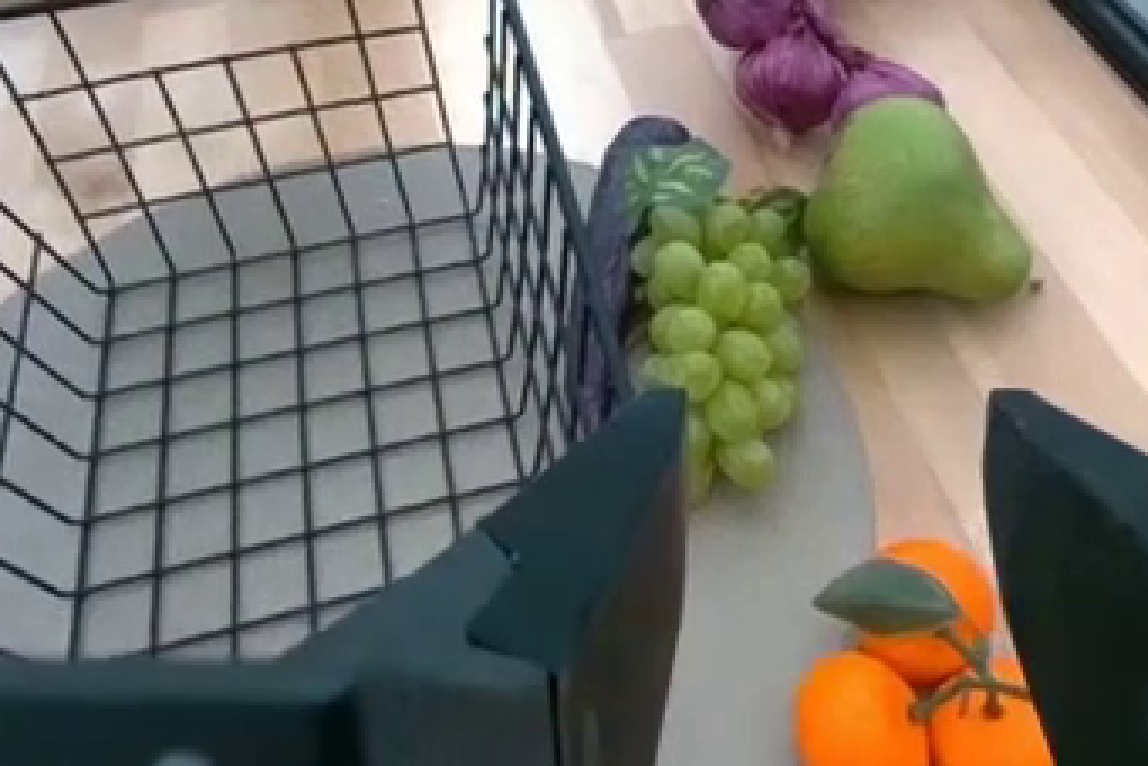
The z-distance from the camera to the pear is 0.415 metres.
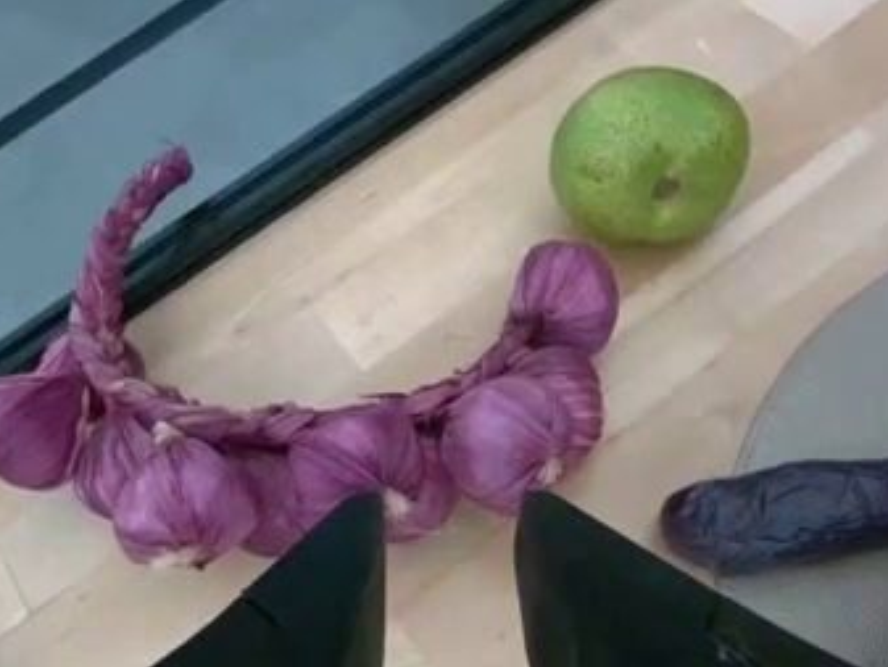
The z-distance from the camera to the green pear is 0.343 metres.
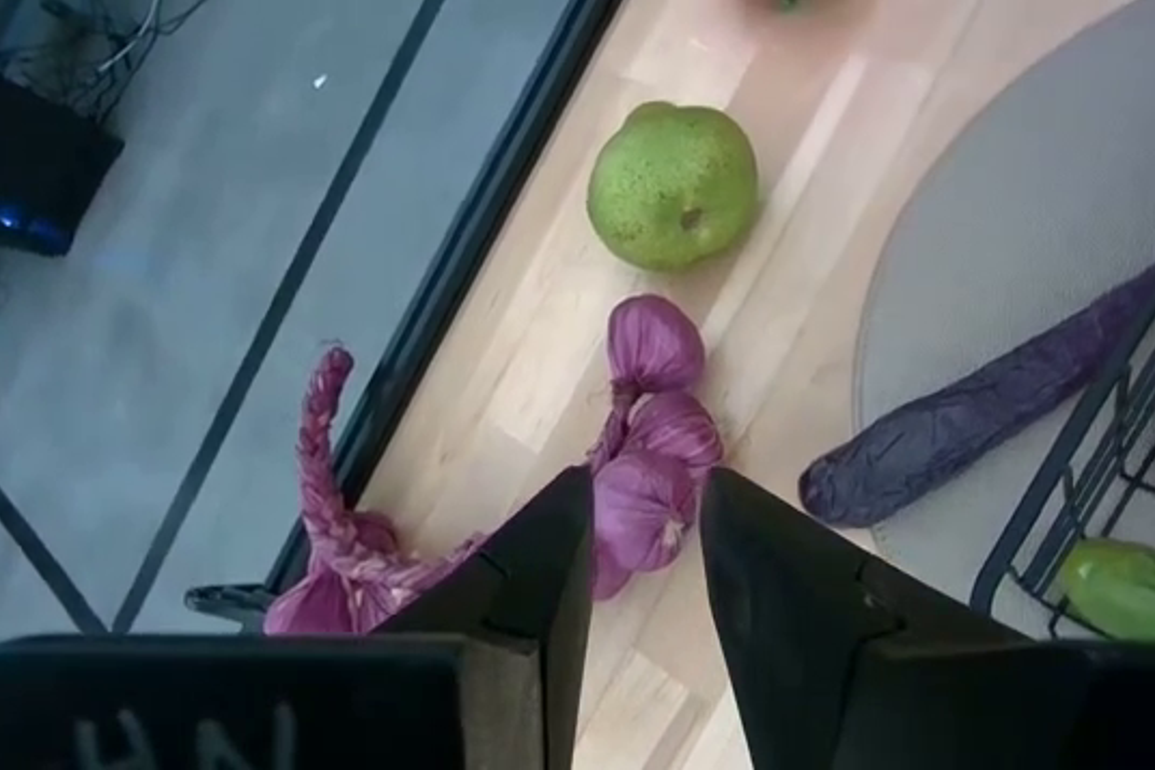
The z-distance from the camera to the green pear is 0.312 metres.
